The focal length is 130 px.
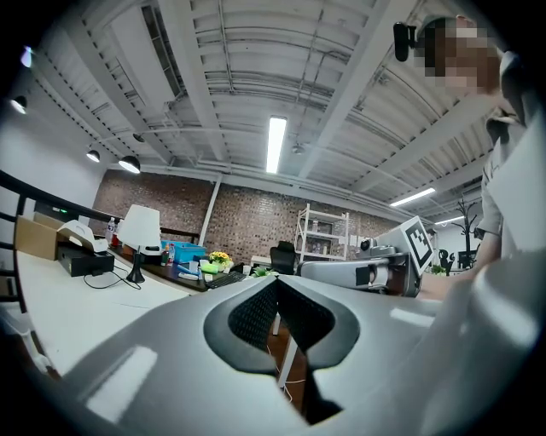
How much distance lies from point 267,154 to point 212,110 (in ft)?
4.021

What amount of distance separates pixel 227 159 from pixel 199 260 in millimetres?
2664

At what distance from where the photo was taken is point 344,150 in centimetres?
219.8

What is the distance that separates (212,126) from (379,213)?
5.007m

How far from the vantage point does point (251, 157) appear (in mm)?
2978

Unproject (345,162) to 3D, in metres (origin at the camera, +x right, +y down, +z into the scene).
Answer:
(1.568, -1.124, 2.507)

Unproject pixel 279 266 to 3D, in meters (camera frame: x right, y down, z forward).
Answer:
(0.097, 0.882, 2.046)

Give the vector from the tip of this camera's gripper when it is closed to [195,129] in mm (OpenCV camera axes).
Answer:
(-1274, -1418, 1583)

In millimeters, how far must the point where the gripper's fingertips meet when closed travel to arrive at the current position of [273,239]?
2963

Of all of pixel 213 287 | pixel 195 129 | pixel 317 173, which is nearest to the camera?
pixel 213 287

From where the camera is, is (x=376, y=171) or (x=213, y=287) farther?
(x=376, y=171)

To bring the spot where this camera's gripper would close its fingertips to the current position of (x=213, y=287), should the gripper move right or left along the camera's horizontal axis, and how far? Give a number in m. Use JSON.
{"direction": "left", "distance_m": 0.356}

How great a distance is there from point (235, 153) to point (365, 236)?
4.225 meters

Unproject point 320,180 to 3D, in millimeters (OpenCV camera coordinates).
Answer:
(1317, -914, 3451)

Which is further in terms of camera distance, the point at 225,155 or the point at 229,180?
the point at 229,180

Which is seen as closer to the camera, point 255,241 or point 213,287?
point 213,287

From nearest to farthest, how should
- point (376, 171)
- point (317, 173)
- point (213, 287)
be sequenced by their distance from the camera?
point (213, 287) → point (376, 171) → point (317, 173)

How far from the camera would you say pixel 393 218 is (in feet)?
11.634

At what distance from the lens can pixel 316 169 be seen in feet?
9.825

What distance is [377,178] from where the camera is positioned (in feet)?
7.565

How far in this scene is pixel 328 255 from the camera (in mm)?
2431

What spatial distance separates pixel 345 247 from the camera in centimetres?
248.3

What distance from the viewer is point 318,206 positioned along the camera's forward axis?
333.8cm

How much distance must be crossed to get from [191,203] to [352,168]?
4.054 m

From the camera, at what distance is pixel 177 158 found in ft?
10.717

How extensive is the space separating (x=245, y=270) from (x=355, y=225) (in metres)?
3.440

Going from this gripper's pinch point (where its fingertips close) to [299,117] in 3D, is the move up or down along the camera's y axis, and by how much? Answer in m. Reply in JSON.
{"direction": "up", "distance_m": 1.573}
